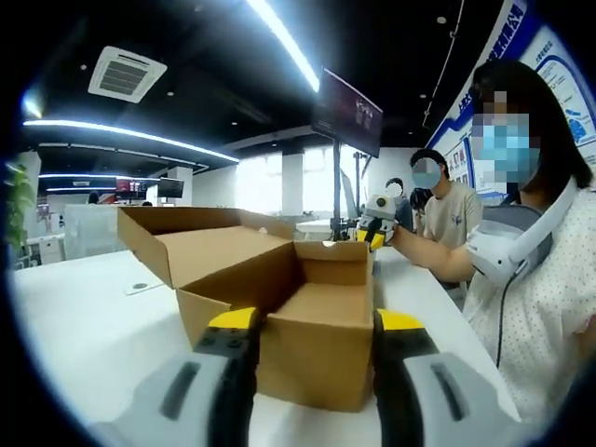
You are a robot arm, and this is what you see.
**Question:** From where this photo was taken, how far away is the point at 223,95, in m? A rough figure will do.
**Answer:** 2.3

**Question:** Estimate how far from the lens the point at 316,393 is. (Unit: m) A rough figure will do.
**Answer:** 0.1

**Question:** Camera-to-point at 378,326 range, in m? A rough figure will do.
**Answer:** 0.1

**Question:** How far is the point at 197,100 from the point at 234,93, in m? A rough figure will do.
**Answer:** 0.6

